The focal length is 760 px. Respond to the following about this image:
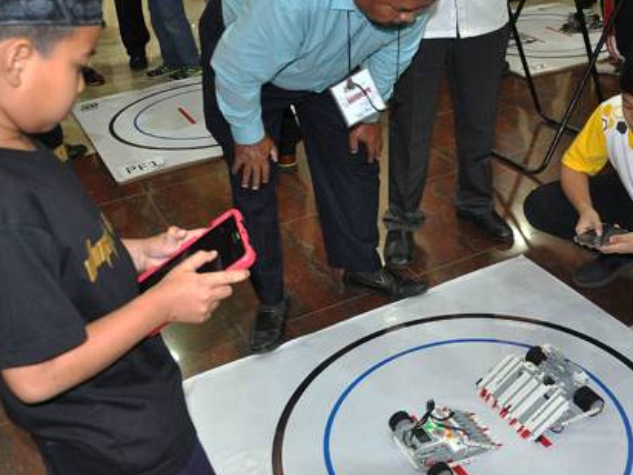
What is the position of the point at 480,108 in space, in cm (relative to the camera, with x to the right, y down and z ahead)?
(54, -43, 249)

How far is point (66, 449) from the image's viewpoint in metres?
1.10

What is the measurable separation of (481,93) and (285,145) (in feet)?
3.35

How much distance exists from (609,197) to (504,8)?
0.69 metres

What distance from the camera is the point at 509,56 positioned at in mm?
4344

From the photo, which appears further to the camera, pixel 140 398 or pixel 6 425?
pixel 6 425

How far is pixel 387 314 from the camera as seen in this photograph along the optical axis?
90.2 inches

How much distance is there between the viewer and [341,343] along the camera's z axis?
219 centimetres

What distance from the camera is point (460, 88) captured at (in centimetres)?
248

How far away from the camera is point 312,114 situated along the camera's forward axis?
205cm

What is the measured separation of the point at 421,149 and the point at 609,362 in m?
0.90

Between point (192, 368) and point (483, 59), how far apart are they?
4.29ft

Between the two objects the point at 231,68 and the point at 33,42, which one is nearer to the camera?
the point at 33,42

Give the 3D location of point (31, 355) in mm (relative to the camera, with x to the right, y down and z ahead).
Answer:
(-327, 136, 912)

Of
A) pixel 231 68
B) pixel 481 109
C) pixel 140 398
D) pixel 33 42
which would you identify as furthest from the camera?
pixel 481 109

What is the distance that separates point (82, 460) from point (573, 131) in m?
2.95

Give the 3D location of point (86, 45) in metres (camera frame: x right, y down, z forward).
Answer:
(-0.28, -0.23, 0.95)

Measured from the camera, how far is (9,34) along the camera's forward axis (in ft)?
2.92

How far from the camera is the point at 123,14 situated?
14.3ft

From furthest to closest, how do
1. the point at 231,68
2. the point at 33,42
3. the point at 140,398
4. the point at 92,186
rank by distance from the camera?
the point at 92,186 → the point at 231,68 → the point at 140,398 → the point at 33,42

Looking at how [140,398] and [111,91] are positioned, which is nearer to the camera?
[140,398]

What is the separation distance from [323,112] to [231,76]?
0.37 m

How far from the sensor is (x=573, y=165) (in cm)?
232
